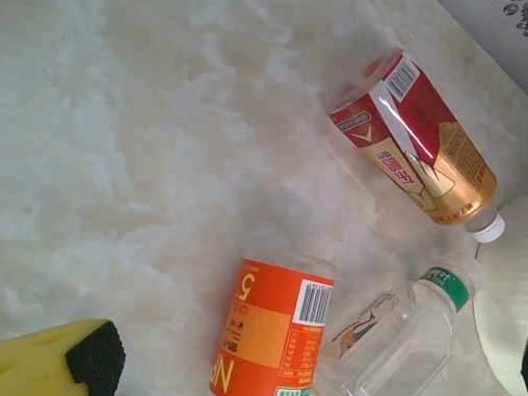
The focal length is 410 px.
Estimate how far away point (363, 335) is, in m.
0.27
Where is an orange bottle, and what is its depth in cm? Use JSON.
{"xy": [274, 340], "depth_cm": 21.9}
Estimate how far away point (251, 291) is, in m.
0.23
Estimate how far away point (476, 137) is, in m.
0.43
